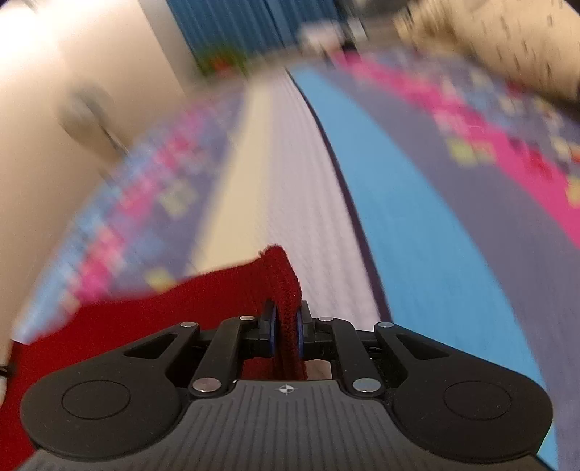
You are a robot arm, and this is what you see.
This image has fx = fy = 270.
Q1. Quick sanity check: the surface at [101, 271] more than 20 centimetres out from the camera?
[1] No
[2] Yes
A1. [2] Yes

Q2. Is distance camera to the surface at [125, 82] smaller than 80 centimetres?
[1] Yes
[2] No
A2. [2] No

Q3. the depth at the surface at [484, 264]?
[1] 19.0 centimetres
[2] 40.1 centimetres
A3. [1] 19.0 centimetres

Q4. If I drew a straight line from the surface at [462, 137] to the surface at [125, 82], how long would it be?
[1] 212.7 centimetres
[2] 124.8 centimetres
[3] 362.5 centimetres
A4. [1] 212.7 centimetres

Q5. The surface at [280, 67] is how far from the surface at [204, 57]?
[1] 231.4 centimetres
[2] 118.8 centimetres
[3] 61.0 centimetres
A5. [3] 61.0 centimetres

